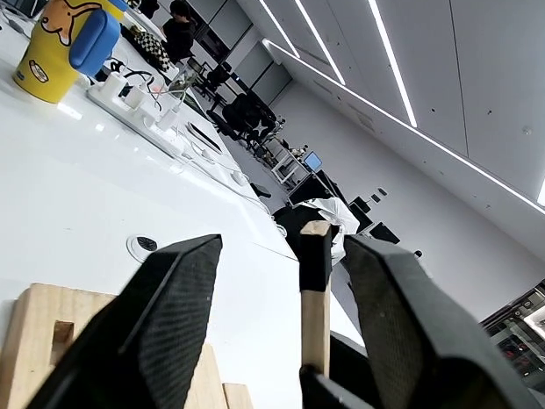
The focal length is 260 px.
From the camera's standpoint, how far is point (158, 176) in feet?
1.83

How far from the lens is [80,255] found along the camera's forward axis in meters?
0.28

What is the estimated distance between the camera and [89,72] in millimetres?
434

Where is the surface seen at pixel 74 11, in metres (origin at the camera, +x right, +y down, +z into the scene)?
(-0.288, -0.279, 0.411)

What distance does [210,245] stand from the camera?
0.281 ft

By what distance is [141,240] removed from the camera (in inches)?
14.48

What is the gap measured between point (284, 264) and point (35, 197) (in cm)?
52.8

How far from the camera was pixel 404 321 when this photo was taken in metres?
0.06

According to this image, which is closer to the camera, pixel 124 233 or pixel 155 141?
pixel 124 233

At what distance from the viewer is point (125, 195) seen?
0.42 metres

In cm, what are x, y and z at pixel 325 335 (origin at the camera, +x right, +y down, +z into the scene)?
(2.2, 5.4, 10.5)

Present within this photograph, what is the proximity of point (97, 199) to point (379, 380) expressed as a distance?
0.41 metres

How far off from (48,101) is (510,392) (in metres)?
0.63

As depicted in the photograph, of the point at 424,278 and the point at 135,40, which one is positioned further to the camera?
the point at 135,40

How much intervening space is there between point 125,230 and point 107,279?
3.71 inches

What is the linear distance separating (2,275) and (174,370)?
0.812ft

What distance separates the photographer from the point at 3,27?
54.3 centimetres

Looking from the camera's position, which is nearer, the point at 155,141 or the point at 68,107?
the point at 68,107

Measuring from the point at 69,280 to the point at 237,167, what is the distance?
2.949ft

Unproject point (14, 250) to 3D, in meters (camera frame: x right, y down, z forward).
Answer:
(-0.229, 0.041, 0.238)

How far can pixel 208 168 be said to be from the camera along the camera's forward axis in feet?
2.72

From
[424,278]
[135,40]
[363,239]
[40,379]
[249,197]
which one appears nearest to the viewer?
[424,278]

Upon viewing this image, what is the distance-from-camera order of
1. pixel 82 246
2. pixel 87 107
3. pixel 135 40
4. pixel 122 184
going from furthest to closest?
pixel 135 40, pixel 87 107, pixel 122 184, pixel 82 246
